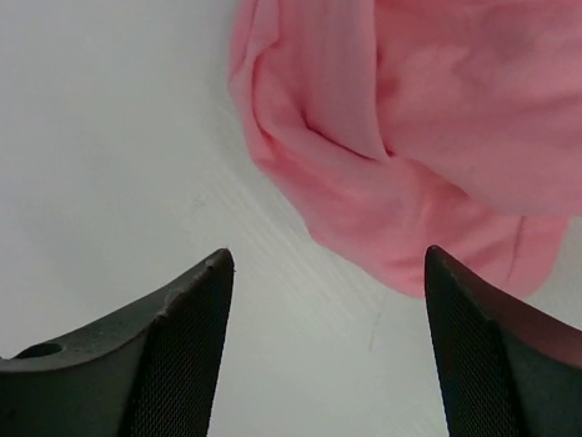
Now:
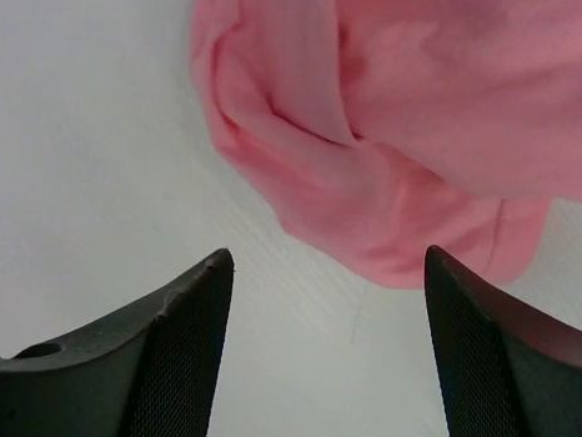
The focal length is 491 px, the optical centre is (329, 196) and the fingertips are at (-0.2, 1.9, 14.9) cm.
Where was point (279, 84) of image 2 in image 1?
[315, 100]
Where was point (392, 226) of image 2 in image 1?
[417, 238]
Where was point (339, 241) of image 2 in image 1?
[365, 250]
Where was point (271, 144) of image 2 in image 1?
[304, 156]
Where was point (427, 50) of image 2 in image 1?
[458, 73]
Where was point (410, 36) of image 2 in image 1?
[442, 59]
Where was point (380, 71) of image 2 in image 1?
[412, 92]
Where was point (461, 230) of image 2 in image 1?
[482, 243]
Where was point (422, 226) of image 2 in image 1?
[445, 238]
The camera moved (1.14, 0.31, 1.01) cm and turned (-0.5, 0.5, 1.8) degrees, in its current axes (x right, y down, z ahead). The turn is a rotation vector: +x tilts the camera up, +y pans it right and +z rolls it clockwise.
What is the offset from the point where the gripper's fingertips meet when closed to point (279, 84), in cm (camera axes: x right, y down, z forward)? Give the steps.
In image 1: (315, 100)
Lens distortion: small
With the camera's turn undone = (315, 100) rotated by (0.5, -0.5, -1.8) degrees = (308, 96)
Parallax in x = 308 − 279 = 29 px
Pixels from centre = 308 − 329 = -21 px
Depth = (focal length × move right − pixels from centre × move ahead) / parallax = (491 × 1.14 − (-21) × 1.01) / 29 = (559.74 − (-21.21)) / 29 = 580.95 / 29 = 20.0 cm
Right of the camera = (x − centre x) × depth / focal length = (279 − 329) × 20.0 / 491 = -2.0 cm
Down from the camera = (y − centre y) × depth / focal length = (84 − 196) × 20.0 / 491 = -4.6 cm
From the fingertips = (right, down, depth) − fingertips = (-2.0, -4.6, 20.0) − (-0.2, 1.9, 14.9) = (-1.8, -6.5, 5.1) cm
Between the fingers? no
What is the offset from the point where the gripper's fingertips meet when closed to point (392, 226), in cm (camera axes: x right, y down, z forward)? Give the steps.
In image 1: (417, 238)
Lens distortion: small
With the camera's turn undone = (417, 238) rotated by (0.5, -0.5, -1.8) degrees = (414, 231)
Parallax in x = 414 − 392 = 22 px
Pixels from centre = 414 − 329 = 85 px
Depth = (focal length × move right − pixels from centre × move ahead) / parallax = (491 × 1.14 − 85 × 1.01) / 22 = (559.74 − 85.85) / 22 = 473.89 / 22 = 21.5 cm
Right of the camera = (x − centre x) × depth / focal length = (392 − 329) × 21.5 / 491 = 2.8 cm
Down from the camera = (y − centre y) × depth / focal length = (226 − 196) × 21.5 / 491 = 1.3 cm
From the fingertips = (right, down, depth) − fingertips = (2.8, 1.3, 21.5) − (-0.2, 1.9, 14.9) = (3.0, -0.6, 6.6) cm
Between the fingers? no
